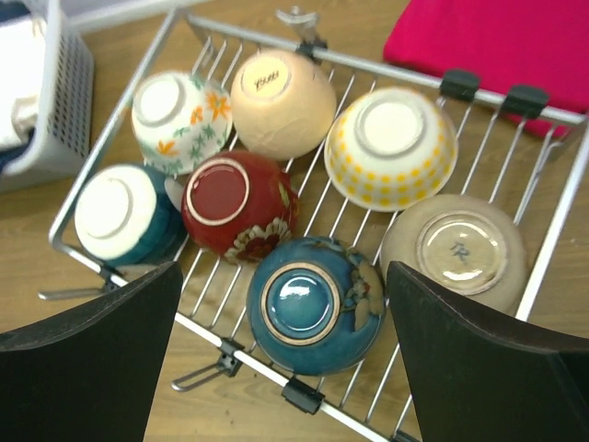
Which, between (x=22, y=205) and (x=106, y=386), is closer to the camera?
(x=106, y=386)

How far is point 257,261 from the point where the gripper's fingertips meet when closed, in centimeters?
20.3

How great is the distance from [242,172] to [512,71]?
0.289 metres

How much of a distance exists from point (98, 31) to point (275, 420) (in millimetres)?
605

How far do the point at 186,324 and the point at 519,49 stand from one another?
16.77 inches

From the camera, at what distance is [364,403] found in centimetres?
34.2

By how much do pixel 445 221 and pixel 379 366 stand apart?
0.167 metres

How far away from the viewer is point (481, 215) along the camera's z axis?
25.3 cm

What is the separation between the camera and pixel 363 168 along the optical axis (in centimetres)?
30.5

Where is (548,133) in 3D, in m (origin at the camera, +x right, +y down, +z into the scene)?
(0.221, -0.078, 0.314)

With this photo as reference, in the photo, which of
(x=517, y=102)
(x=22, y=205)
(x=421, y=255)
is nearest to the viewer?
(x=421, y=255)

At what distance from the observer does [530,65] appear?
14.02 inches

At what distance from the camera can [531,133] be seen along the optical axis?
35.8 cm

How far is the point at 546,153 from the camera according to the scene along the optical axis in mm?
331

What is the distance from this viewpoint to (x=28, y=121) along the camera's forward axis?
397mm

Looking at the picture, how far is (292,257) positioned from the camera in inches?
11.30

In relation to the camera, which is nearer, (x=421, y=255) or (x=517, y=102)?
(x=421, y=255)

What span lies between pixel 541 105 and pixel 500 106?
32mm

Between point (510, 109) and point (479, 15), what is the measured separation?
0.149 metres

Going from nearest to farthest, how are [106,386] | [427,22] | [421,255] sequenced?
[106,386] → [421,255] → [427,22]

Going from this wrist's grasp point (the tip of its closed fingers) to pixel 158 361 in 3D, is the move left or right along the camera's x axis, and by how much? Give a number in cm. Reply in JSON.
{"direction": "left", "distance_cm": 4.3}

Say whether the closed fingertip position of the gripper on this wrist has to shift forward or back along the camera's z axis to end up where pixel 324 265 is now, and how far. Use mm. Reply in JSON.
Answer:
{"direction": "forward", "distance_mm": 126}

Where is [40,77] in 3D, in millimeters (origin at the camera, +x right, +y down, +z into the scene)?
(-302, -171, 421)

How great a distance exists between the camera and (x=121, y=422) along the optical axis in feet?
0.331

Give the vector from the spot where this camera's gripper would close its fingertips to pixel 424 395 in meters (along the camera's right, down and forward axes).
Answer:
(0.043, 0.031, -0.045)

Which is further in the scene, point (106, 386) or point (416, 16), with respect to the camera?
point (416, 16)

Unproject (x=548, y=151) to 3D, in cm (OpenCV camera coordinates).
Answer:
(23.2, -6.6, 33.0)
